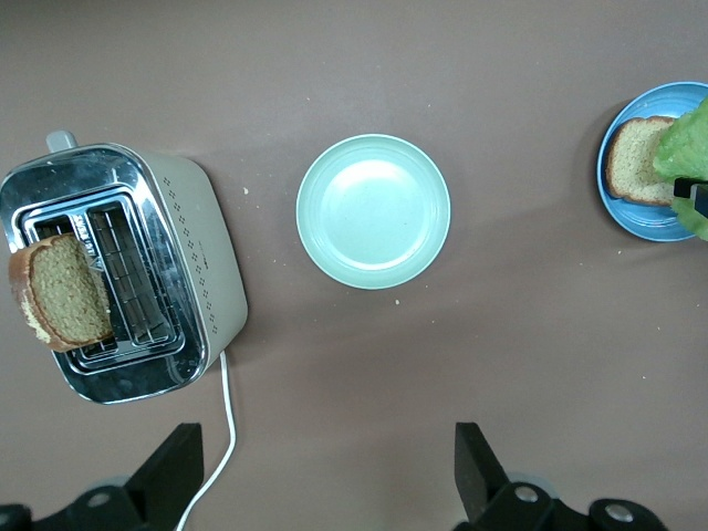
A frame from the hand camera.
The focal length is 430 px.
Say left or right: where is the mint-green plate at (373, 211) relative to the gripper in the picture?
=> right
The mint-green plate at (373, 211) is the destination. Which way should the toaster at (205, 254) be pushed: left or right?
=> right
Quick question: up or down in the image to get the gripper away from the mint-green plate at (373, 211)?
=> down
